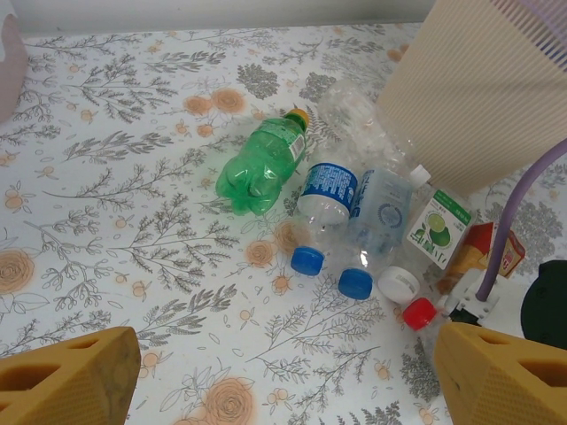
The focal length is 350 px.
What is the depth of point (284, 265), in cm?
36.6
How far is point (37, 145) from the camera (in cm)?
34.8
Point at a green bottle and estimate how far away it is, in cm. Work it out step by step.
Location: (261, 169)
Edges: (243, 145), (291, 175)
Span in pixels = sqrt((291 - 243)^2 + (175 - 145)^2) = 57 px
Actual span ≈ 5.7 cm
Depth = focal length * actual span / span in pixels = 350 * 5.7 / 57 = 35.0 cm
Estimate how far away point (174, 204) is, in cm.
36.1
